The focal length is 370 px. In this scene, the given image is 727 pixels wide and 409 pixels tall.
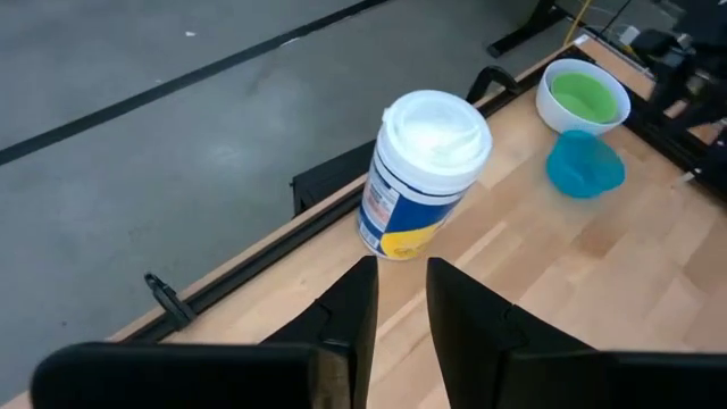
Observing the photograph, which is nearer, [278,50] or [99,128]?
[99,128]

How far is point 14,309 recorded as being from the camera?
1176mm

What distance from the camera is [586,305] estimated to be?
0.513 metres

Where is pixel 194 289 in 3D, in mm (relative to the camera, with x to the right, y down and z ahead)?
(-204, 96, 435)

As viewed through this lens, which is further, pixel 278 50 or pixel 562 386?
pixel 278 50

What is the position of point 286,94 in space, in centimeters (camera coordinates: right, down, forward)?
(-38.7, -54.9, 177.7)

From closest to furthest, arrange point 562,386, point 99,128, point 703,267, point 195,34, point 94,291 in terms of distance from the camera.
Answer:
point 562,386
point 703,267
point 94,291
point 99,128
point 195,34

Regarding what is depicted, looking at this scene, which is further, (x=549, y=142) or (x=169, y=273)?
(x=169, y=273)

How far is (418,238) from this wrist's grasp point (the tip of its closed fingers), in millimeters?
332

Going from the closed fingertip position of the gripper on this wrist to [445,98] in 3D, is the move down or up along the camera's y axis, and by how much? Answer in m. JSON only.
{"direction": "up", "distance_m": 0.128}

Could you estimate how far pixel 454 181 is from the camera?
33.4 centimetres

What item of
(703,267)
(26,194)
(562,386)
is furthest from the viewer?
(26,194)

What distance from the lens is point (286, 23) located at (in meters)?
2.022

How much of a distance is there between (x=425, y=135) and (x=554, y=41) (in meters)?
2.475

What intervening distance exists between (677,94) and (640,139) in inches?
11.91

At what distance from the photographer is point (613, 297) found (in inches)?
20.68

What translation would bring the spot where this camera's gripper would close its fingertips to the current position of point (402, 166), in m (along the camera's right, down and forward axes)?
(0.022, -0.057, 0.224)

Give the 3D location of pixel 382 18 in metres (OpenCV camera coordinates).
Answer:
(0.091, -1.120, 2.160)

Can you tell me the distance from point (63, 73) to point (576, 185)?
6.862ft

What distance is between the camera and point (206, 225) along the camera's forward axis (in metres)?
1.405

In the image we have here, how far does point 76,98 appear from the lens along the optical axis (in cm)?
159.1

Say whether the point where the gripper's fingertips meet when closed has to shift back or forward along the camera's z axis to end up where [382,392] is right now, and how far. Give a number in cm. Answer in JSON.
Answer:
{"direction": "forward", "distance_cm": 31.2}

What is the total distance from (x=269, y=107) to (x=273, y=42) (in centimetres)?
45.6

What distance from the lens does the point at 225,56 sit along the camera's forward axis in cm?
184.1

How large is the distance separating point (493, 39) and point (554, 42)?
422 mm

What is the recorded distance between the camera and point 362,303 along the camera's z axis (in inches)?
2.90

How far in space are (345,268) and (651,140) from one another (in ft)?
2.087
